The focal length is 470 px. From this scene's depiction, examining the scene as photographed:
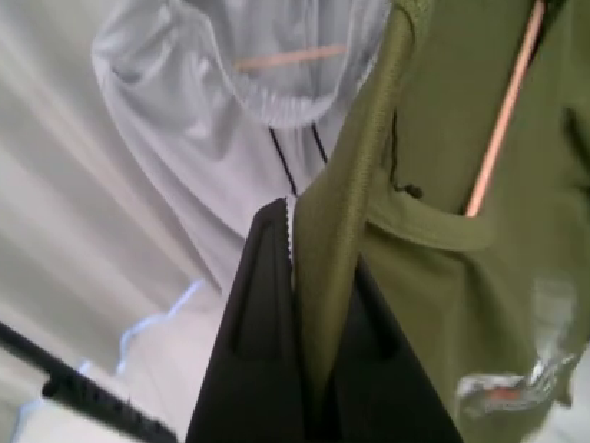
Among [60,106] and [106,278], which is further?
[106,278]

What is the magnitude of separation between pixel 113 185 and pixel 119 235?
160 millimetres

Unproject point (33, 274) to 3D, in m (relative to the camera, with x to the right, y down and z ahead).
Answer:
(-0.659, 0.135, 1.116)

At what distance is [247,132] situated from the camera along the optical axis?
539mm

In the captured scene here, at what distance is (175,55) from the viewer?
0.461m

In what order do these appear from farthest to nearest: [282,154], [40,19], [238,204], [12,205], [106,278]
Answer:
[106,278] > [12,205] > [40,19] > [238,204] > [282,154]

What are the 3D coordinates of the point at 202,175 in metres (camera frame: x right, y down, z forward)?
(-0.120, -0.058, 0.596)

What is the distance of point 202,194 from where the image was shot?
60.6 centimetres

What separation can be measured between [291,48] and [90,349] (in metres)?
1.146

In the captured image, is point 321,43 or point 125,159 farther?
point 125,159

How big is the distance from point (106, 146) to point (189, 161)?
568 millimetres

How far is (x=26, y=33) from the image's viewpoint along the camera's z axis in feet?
2.731

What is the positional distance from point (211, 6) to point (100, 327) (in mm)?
1148

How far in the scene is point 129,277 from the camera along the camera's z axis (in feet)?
4.304

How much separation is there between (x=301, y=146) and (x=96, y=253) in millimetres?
896

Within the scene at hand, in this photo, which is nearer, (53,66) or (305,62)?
(305,62)

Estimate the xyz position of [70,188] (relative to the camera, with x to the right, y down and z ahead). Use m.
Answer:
(-0.529, -0.077, 1.058)

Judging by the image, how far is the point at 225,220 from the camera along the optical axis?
630 millimetres

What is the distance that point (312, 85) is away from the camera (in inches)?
18.24

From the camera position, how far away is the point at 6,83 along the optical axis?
858 mm

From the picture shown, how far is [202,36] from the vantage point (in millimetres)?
432

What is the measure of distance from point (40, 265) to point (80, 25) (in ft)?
1.975

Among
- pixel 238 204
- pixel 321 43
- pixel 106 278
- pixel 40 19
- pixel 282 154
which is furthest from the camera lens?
pixel 106 278
